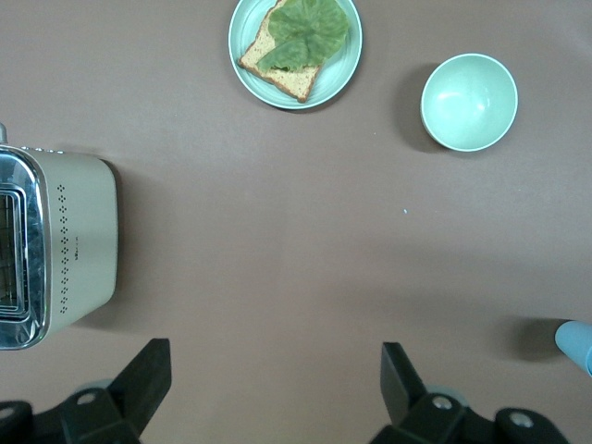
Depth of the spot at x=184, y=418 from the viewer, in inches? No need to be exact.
25 in

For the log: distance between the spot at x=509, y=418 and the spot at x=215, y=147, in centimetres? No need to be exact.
54 cm

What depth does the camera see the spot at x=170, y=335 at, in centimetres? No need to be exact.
61 cm

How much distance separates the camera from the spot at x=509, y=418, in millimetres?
99 mm

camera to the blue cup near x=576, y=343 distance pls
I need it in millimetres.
542 mm

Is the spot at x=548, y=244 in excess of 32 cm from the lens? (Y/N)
Y

